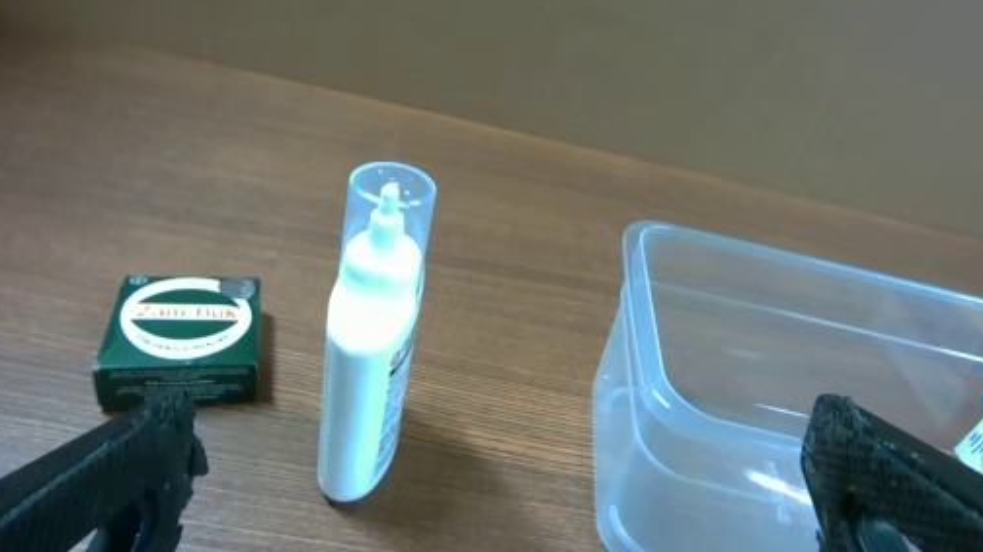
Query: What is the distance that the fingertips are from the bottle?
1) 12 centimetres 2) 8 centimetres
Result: 1
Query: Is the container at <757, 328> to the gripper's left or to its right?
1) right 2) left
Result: 1
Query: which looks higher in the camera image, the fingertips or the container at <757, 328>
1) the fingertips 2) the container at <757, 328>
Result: 2
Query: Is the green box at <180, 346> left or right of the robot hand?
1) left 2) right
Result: 1
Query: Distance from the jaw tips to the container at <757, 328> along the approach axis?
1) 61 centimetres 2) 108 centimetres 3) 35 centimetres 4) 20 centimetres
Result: 4
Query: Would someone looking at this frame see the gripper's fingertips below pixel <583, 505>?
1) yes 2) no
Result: 2
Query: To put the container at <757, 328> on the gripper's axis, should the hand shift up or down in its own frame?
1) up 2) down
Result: 2
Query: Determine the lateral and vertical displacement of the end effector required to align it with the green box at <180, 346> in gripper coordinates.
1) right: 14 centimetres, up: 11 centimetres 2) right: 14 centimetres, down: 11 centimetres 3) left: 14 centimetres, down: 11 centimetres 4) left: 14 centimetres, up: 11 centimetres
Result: 3
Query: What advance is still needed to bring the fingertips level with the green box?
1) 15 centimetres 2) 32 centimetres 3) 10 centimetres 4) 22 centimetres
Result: 1
